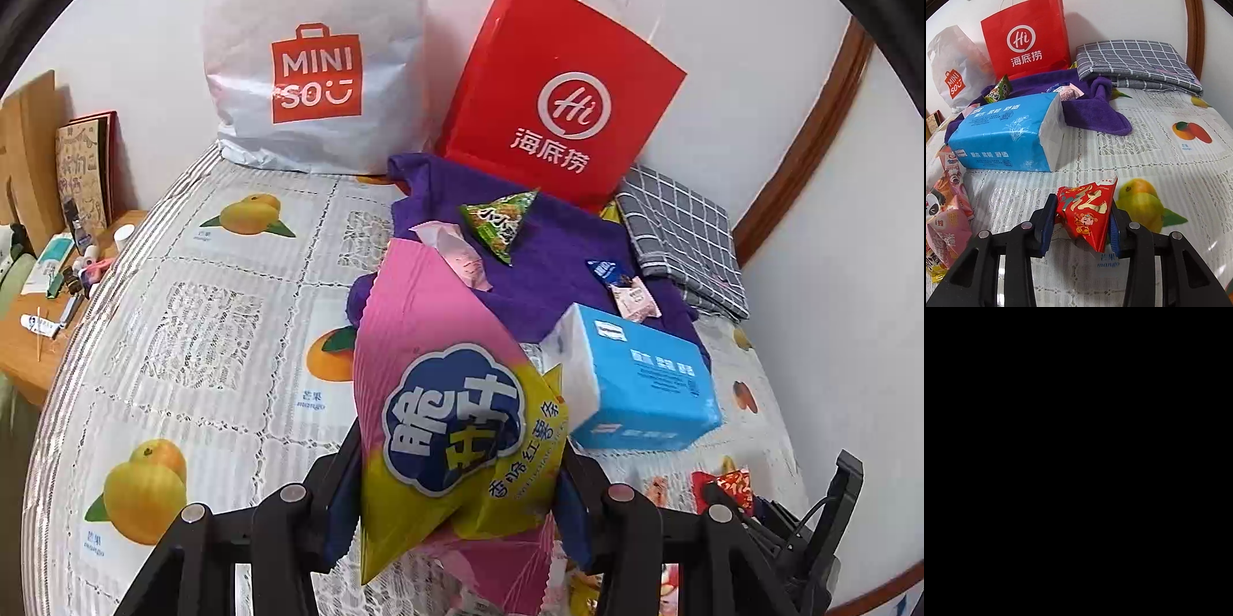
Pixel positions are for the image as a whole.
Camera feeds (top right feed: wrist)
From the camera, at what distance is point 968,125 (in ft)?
0.485

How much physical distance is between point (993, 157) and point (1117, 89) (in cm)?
26.8

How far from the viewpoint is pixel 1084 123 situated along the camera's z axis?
7.91 inches

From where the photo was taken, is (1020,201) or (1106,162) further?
(1106,162)

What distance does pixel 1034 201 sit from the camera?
0.133 m

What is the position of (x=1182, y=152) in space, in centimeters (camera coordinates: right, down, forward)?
(13.4, -0.3, 15.6)

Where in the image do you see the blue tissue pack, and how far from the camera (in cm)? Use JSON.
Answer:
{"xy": [1006, 132], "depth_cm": 12.5}

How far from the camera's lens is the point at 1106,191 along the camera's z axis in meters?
0.095

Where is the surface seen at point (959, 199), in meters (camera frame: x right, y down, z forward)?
(-0.141, 0.052, 0.121)

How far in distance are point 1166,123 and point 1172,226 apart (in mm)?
162

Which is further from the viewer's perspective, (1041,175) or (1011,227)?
(1041,175)

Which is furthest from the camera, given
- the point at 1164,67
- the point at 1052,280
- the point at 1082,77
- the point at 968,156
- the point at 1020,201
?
the point at 1164,67

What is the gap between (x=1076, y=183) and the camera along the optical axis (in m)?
0.144

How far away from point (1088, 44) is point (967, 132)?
438 millimetres

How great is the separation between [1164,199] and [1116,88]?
9.96 inches

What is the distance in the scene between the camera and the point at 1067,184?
0.472 feet

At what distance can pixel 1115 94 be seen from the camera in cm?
27.3

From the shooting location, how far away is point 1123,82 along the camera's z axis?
0.285 meters
